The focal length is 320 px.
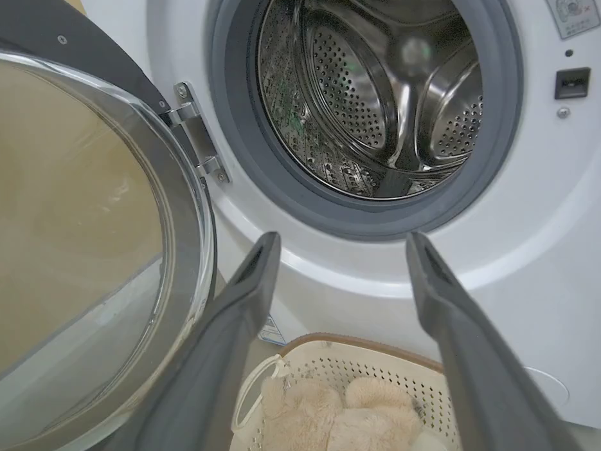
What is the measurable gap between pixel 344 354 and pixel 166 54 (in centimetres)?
48.3

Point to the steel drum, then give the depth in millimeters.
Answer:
(378,91), 649 millimeters

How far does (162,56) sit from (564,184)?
45.5 centimetres

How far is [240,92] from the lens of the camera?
40.3 centimetres

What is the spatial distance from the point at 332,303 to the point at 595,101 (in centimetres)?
39.3

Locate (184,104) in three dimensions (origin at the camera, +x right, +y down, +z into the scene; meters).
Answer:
(-0.148, -0.156, 0.423)

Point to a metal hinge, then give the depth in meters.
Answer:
(197, 137), 0.437 meters

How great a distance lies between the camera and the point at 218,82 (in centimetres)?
38.2

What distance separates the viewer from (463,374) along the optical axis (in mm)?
64

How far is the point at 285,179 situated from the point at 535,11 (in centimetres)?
32.8

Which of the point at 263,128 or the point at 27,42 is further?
the point at 263,128

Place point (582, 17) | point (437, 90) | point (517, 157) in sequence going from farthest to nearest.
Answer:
point (437, 90) > point (517, 157) > point (582, 17)

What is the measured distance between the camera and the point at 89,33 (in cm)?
34.6

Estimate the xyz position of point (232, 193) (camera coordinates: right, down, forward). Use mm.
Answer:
(-100, -48, 487)

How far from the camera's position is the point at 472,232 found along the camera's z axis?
32.0 centimetres

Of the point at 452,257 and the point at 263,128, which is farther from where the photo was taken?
the point at 263,128

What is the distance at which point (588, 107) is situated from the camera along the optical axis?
0.210 m

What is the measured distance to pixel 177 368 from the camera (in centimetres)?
6.7

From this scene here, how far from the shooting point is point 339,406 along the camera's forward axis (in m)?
0.446
